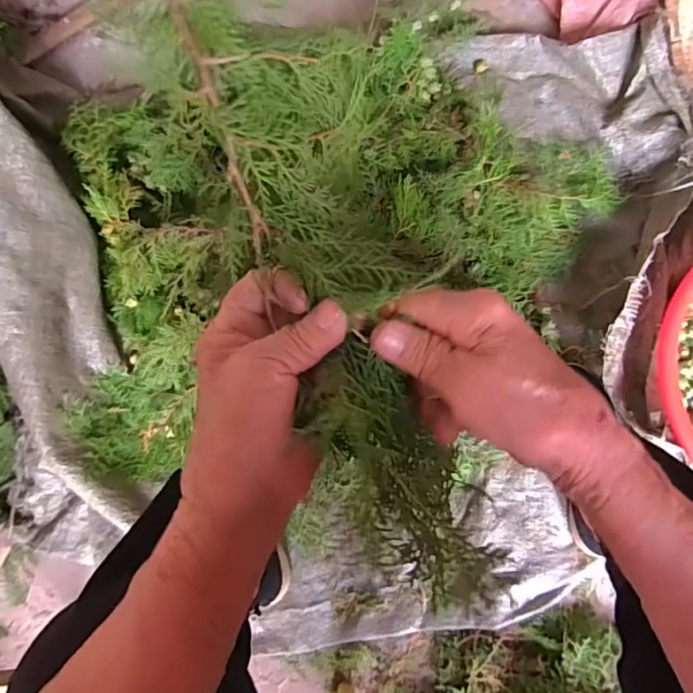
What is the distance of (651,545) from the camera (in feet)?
0.697

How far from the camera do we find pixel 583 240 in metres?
0.712

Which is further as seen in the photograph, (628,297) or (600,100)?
(600,100)

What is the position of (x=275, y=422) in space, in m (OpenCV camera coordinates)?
(-0.031, 0.033, 0.244)

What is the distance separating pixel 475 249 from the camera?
0.691 metres

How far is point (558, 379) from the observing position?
21.9 centimetres

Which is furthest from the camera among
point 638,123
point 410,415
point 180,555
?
point 638,123

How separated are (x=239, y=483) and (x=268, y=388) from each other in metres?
0.042

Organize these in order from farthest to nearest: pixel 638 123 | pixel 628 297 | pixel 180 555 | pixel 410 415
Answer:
pixel 638 123, pixel 628 297, pixel 410 415, pixel 180 555

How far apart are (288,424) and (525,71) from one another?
74.3 cm

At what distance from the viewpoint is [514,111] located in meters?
0.741

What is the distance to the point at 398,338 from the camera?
24.8 cm

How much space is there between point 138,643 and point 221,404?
0.330 ft

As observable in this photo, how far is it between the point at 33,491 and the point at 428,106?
0.755 metres

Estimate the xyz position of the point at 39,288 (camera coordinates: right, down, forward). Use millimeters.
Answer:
(-375, -76, 676)

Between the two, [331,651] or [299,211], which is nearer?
[299,211]

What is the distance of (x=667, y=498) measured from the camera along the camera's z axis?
0.696ft

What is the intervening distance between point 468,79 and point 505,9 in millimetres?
159

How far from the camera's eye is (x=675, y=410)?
57.7 centimetres

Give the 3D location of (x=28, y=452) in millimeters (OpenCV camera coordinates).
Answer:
(-412, 134, 738)

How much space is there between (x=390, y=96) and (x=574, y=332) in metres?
0.423

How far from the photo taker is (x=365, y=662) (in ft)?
2.247

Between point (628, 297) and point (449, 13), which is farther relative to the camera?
point (449, 13)
